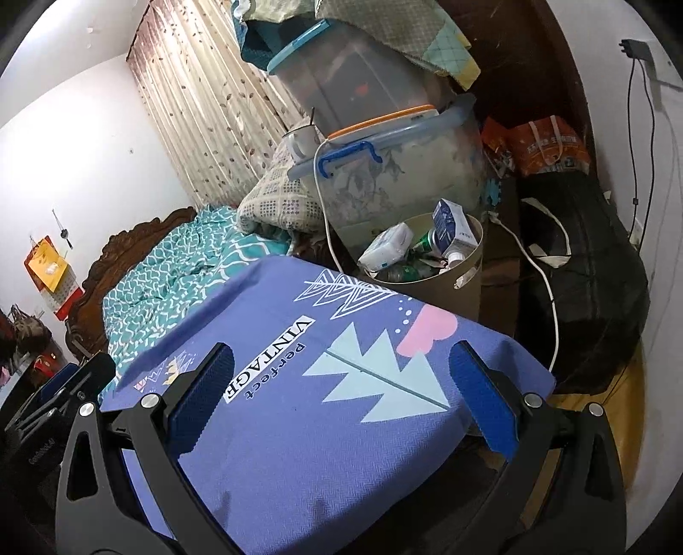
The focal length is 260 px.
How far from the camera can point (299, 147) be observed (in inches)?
22.84

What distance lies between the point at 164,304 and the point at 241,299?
2.296 ft

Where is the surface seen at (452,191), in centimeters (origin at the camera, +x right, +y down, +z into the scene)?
(22.8, -17.0, 49.2)

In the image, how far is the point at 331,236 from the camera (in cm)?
82.2

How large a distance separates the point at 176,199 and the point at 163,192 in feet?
0.52

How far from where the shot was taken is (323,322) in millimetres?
351

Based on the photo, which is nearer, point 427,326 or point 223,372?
point 223,372

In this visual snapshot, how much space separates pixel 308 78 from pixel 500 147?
86.7 centimetres

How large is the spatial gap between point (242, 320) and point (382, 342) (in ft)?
1.07

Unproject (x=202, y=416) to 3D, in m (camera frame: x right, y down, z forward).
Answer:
(-0.050, 0.051, 0.075)

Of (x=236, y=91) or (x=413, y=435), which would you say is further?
(x=236, y=91)

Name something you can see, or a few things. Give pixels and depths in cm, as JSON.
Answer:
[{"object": "stacked storage boxes", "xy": [405, 170], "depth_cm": 49.6}]

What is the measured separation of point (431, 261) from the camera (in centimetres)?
42.8

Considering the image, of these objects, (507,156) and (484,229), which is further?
(507,156)

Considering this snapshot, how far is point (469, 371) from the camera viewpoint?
0.09 metres

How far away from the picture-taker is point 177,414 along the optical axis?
0.06m

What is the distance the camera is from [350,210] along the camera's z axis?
65.3 cm

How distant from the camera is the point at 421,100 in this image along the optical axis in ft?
1.47
